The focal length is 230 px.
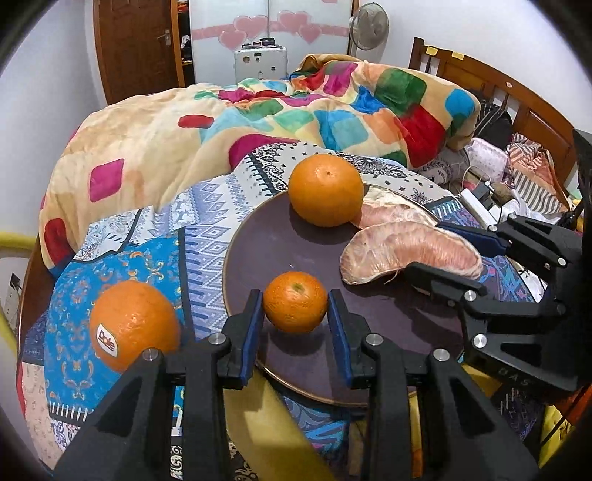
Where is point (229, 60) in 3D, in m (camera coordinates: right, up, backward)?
(-0.539, 1.418, -1.340)

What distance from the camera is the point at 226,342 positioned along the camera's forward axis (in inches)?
2.85

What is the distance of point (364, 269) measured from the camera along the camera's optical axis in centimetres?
15.0

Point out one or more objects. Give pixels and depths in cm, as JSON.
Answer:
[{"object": "small orange", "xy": [295, 302], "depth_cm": 10.3}, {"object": "plate", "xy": [258, 236], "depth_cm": 17.9}]

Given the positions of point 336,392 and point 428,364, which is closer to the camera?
point 428,364

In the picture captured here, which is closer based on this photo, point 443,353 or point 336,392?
point 443,353

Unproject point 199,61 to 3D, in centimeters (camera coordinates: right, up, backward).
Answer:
(-76.2, 138.9, -126.3)

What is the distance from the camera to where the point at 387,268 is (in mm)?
143

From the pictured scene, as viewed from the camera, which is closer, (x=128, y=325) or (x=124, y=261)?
(x=128, y=325)

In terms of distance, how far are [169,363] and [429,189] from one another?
0.969 feet

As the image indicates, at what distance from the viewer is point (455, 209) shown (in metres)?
0.225

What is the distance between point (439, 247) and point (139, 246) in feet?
0.846

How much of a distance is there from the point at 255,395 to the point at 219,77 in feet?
6.585

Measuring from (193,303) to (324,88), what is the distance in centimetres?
86.3

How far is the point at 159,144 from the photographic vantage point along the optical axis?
354mm

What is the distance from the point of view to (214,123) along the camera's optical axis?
375 millimetres

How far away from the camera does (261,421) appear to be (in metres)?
0.083

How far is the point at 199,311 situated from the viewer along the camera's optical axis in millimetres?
151
